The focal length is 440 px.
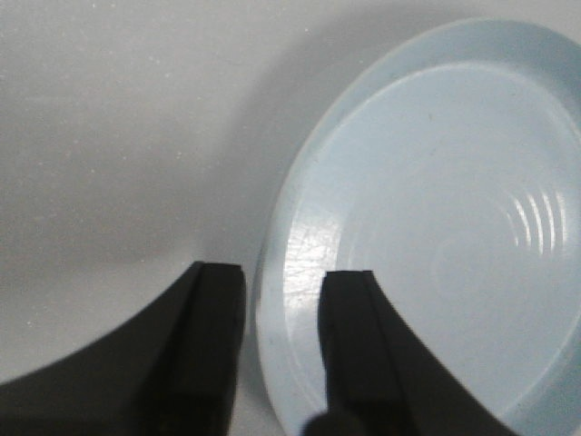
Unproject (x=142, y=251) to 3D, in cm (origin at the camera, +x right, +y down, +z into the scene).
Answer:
(-4.7, 1.7, 14.0)

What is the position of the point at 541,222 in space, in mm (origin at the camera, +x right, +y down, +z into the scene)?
(109, 11, 196)

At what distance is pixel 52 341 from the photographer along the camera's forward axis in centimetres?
13.4

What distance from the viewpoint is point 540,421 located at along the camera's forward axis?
0.200m

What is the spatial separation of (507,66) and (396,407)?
14.9cm

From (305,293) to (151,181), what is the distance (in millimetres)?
65

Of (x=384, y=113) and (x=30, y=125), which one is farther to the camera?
(x=384, y=113)

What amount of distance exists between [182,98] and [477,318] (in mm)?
148

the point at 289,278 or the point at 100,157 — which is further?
the point at 289,278

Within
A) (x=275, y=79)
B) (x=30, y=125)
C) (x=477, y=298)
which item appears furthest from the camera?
(x=477, y=298)

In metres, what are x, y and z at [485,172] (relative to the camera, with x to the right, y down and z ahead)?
(0.078, -0.010, 0.181)

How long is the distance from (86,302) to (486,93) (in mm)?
161

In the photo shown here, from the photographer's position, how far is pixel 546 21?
0.622ft

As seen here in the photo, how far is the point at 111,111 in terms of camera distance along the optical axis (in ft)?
0.432

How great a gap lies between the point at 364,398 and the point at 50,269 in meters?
0.103

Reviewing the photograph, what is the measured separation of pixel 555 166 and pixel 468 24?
0.080 m

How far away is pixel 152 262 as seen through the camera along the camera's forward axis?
0.142 m

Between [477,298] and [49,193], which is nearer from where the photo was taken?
[49,193]

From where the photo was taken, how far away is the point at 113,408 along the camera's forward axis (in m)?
0.060

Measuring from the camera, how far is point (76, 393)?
6.3 centimetres

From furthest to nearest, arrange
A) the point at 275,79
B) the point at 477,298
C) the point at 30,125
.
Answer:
the point at 477,298 > the point at 275,79 > the point at 30,125

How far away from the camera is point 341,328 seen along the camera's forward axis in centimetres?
8.9

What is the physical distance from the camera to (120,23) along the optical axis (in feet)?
0.425
